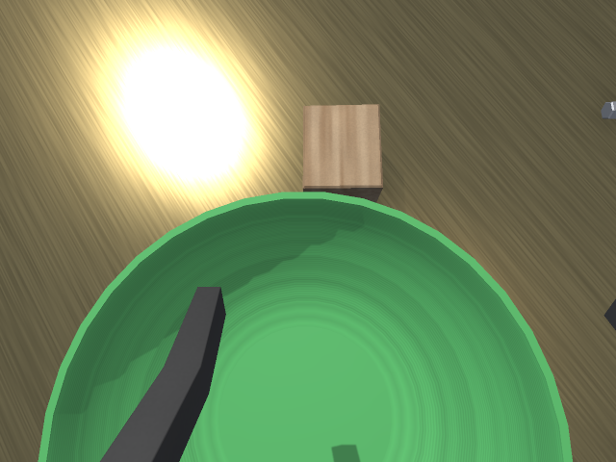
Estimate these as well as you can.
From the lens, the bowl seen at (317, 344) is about 18.5 cm away.
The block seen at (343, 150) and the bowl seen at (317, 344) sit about 9.2 cm from each other.
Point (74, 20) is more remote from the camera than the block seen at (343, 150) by 6.4 cm.
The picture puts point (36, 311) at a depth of 19.8 cm.
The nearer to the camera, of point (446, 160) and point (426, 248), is point (426, 248).
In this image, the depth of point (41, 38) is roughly 23.5 cm.
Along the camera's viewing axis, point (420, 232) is 15.2 cm out.
